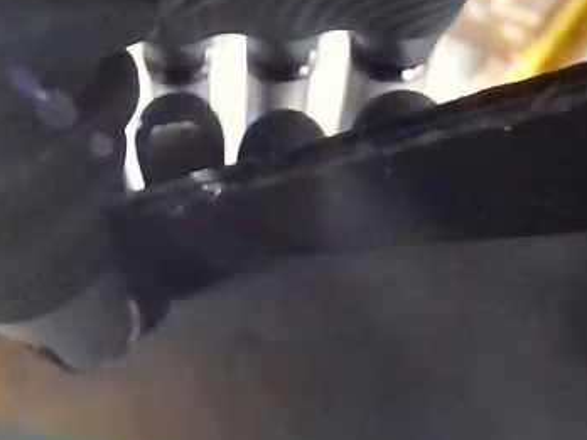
Can you tell if point <85, 418> is more than 0.2 m away from the camera?
a: Yes
b: No

b: No

Can you tell if point <75, 434> is more than 0.07 m away from the camera?
a: Yes
b: No

a: Yes

Can you tell if point <447, 150> is more than 0.04 m away from the camera?
a: No
b: Yes

b: Yes

Can you tell if point <31, 302> is more than 0.2 m away from the camera?
a: Yes
b: No

b: No

Can you tell if point <243, 375> is more than 0.04 m away from the camera?
a: Yes
b: No

a: Yes

